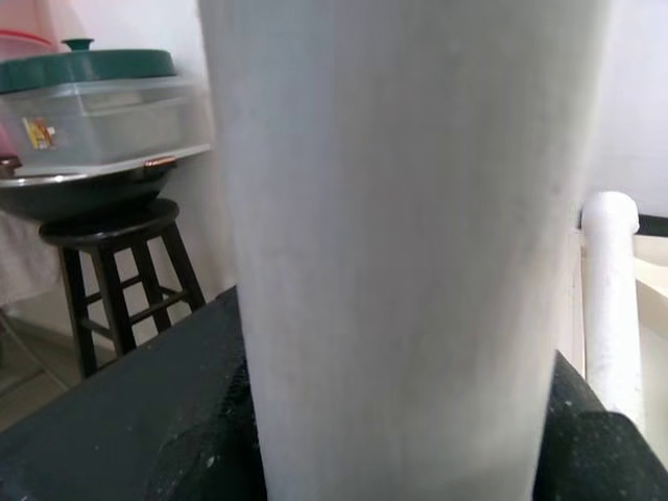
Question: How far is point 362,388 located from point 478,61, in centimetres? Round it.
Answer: 4 centimetres

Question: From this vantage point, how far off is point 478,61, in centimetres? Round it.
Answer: 5 centimetres

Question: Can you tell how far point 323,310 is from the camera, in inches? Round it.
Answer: 2 inches

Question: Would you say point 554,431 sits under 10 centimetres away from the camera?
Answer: yes

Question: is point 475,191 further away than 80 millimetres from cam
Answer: no

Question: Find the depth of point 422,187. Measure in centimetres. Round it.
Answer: 5 centimetres

